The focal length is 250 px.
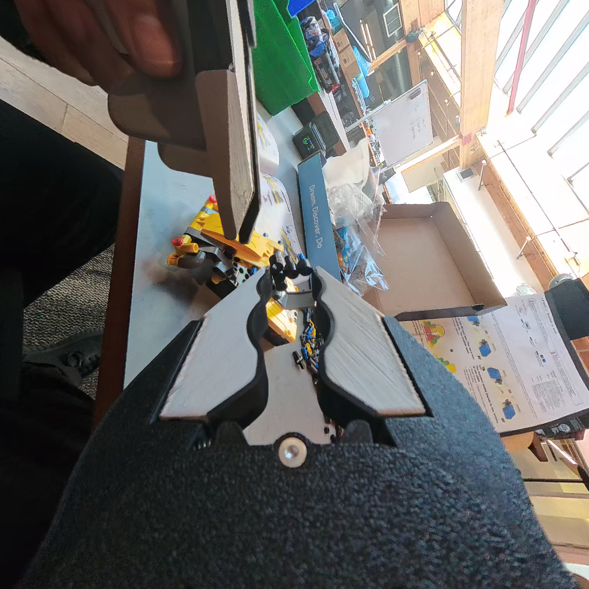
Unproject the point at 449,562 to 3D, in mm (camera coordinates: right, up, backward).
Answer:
(24, -42, -38)

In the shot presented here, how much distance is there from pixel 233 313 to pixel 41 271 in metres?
0.35

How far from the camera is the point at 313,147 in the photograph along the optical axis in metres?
0.59

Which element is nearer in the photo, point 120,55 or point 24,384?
point 120,55

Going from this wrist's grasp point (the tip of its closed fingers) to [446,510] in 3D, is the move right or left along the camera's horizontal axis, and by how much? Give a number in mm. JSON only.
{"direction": "right", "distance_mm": 27}

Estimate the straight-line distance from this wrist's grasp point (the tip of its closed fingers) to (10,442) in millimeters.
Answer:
265

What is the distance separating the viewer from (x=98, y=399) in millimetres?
142

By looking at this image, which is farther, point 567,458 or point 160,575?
point 567,458

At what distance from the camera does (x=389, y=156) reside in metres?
3.42

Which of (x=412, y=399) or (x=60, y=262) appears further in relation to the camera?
(x=60, y=262)

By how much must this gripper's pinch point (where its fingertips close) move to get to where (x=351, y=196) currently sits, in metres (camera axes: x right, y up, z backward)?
(0.099, 0.155, -0.273)

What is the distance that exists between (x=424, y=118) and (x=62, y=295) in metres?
3.82

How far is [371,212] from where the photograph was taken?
0.44 meters

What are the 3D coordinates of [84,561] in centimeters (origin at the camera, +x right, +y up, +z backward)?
(-3.2, -4.1, -3.8)

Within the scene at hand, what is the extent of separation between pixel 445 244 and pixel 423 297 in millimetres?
190

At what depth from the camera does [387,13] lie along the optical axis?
461.2cm

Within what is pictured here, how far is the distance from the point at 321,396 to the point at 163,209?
0.659ft

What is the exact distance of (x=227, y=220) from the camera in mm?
119

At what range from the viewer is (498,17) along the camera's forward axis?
13.701ft

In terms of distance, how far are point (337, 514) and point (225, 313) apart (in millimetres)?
72

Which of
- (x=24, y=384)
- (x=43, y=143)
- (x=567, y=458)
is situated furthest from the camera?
(x=567, y=458)

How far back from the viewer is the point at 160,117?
0.11 metres

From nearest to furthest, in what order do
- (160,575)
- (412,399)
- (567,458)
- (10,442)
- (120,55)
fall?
1. (160,575)
2. (412,399)
3. (120,55)
4. (10,442)
5. (567,458)

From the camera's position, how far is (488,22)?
4221mm

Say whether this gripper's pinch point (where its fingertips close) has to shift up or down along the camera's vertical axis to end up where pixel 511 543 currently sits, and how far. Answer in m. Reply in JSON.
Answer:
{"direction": "down", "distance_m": 0.055}

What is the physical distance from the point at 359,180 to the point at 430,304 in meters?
0.34

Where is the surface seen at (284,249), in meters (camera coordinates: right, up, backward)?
(-0.014, 0.066, -0.367)
